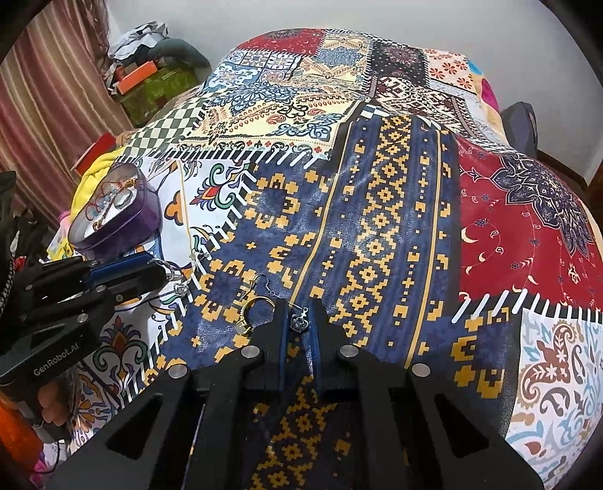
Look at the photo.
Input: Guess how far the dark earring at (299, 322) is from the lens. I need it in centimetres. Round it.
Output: I'd estimate 12 cm.
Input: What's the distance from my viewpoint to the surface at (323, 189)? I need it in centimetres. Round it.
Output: Estimated at 15 cm.
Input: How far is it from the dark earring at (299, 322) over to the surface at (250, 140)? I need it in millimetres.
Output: That's roughly 144 mm.
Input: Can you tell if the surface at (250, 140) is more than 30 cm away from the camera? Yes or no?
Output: no
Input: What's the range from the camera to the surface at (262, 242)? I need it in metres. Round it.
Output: Around 0.15 m.
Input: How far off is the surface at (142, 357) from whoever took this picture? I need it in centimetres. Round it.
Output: I'd say 11 cm.
